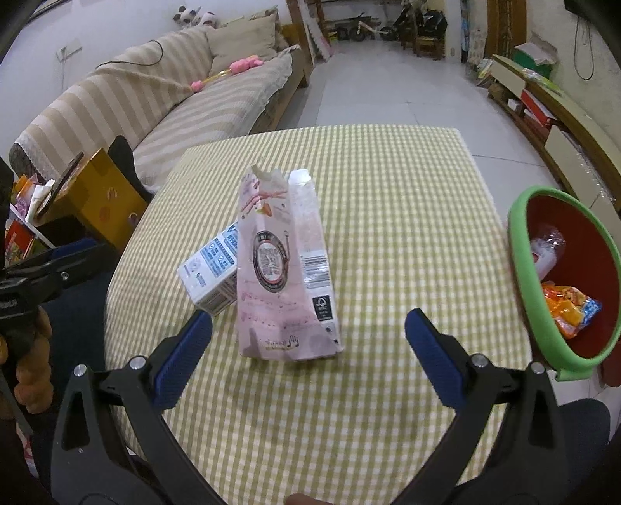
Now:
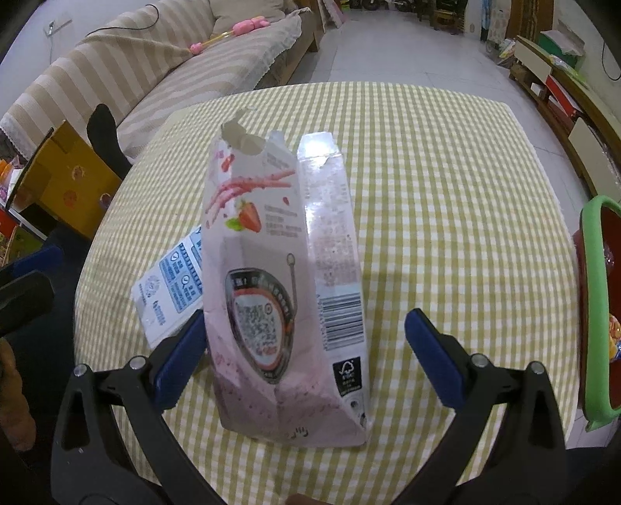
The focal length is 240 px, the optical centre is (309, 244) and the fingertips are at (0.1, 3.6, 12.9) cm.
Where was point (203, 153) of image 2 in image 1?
[219, 183]
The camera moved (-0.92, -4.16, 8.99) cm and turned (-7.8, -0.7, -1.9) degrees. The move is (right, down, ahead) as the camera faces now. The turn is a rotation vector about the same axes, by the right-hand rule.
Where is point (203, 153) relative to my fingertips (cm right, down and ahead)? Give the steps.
Same point in image 1: (219, 183)
Lens distortion: too large to triangulate
Estimated depth ≈ 24.2 cm
Right of the camera ≈ -12.2 cm
Down from the camera ≈ -10.4 cm
From the fingertips = (right, down, depth) − fingertips = (-12.2, -10.4, 24.2) − (0.1, 3.6, 12.9) = (-12.3, -14.0, 11.3) cm
Between the fingers? no
